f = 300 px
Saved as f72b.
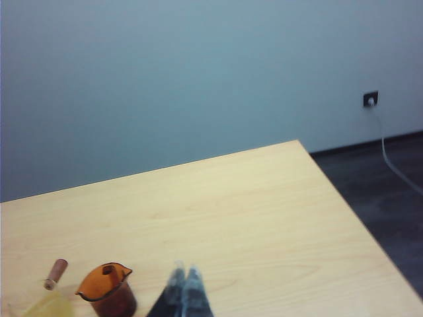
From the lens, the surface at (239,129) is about 177 cm away.
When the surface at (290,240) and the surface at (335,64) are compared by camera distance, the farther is the surface at (335,64).
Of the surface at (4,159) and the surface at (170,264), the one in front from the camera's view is the surface at (170,264).
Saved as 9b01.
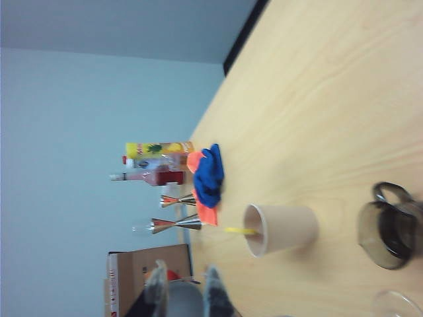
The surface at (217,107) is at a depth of 84 cm.
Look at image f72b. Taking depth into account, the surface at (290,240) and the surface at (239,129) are 134 cm apart.
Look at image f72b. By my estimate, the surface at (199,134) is 175 cm from the camera.
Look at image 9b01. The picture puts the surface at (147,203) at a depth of 207 cm.
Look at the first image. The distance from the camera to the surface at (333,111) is 187 cm.
